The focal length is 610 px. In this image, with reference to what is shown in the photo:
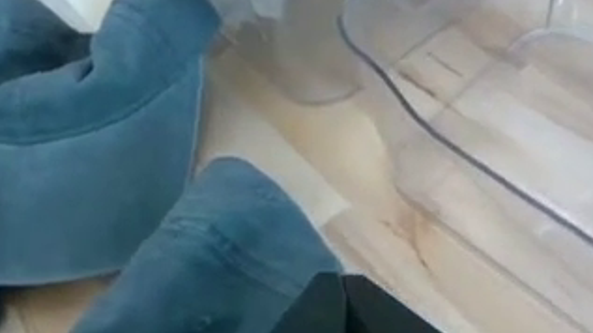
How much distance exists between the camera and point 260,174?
0.970 feet

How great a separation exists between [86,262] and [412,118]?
19.2cm

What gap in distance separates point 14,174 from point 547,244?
0.907 ft

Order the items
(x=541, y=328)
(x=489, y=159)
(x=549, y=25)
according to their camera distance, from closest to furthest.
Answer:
(x=541, y=328), (x=489, y=159), (x=549, y=25)

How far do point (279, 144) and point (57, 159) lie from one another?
123 millimetres

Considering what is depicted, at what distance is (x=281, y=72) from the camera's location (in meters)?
0.390

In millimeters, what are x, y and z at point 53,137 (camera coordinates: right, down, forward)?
(-129, -15, 320)

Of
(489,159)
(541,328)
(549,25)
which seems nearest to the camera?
(541,328)

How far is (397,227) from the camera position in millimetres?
312

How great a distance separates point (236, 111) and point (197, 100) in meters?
0.031

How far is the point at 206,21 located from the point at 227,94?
0.050 m

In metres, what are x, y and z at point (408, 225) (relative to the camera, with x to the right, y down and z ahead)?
(0.057, 0.030, 0.311)

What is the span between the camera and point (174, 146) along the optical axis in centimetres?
33.7

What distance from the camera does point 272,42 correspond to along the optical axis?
1.335 ft

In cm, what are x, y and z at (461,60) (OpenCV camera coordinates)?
(9.7, -6.2, 36.5)

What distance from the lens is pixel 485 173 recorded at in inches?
12.58

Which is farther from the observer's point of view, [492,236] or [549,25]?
[549,25]

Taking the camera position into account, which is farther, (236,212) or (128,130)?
(128,130)

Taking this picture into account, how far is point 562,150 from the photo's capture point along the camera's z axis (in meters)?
0.318

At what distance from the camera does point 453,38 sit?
37.7cm

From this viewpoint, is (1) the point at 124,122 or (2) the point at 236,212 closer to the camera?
(2) the point at 236,212

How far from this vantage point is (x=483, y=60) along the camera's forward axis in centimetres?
36.2

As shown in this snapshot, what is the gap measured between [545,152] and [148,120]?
211mm
